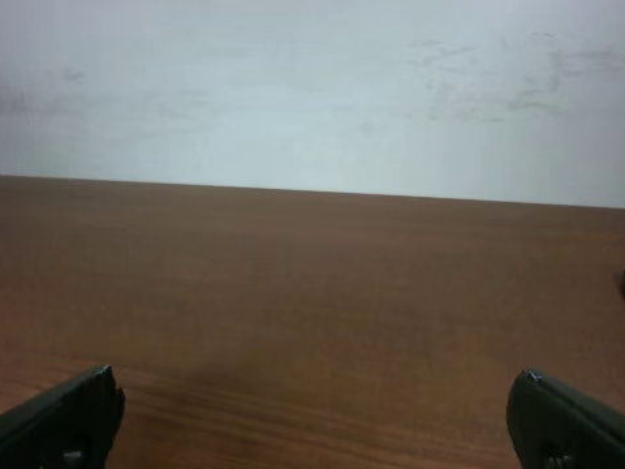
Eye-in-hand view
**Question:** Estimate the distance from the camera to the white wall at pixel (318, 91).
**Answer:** Roughly 576 millimetres

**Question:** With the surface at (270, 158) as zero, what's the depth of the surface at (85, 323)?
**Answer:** Roughly -240 millimetres

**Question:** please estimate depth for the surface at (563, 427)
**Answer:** Roughly 75 millimetres

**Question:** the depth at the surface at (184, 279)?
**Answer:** Roughly 452 millimetres

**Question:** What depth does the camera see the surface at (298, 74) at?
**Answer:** Roughly 571 millimetres

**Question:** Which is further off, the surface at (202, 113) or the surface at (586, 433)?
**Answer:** The surface at (202, 113)

